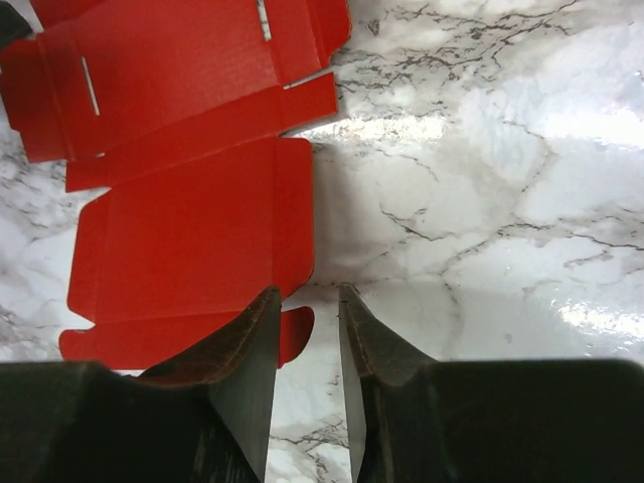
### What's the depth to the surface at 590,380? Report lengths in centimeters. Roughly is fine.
3

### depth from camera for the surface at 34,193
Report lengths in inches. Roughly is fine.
11

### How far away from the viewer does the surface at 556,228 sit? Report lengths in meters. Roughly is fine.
0.15

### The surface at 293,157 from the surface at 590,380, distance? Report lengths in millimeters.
162

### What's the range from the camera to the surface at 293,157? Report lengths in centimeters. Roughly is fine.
18

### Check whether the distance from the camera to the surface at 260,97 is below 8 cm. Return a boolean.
false

